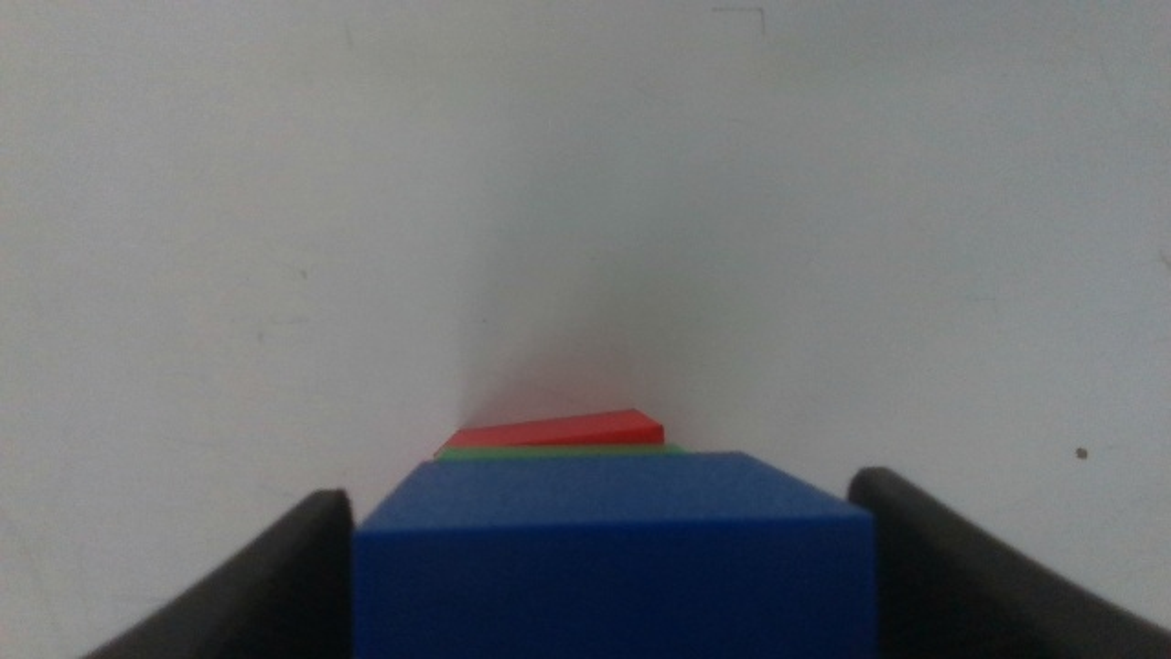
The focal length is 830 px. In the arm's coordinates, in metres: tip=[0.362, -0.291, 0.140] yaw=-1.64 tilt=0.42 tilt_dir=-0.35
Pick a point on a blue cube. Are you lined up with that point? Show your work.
Blue cube: pixel (644, 557)
Going straight down, the gripper lands at: (612, 545)
Error right in the image ≈ 0.001 m
Error up in the image ≈ 0.003 m
Image right, in the arm's axes = (cos(yaw), sin(yaw)) = (cos(-1.64), sin(-1.64)) = (-0.069, -0.998)
Image up, in the arm's axes = (-sin(yaw), cos(yaw)) = (0.998, -0.069)
Move = error right × image right + error up × image up = 0.001 × (-0.069, -0.998) + 0.003 × (0.998, -0.069) = (0.003, -0.001) m
New position = tip + move = (0.362, -0.291) + (0.003, -0.001) = (0.365, -0.292) m
Length of the move = √(0.003² + (-0.001)²) = 0.003 m
Lined up (within 0.02 m)? 0.003 < 0.02, so yes
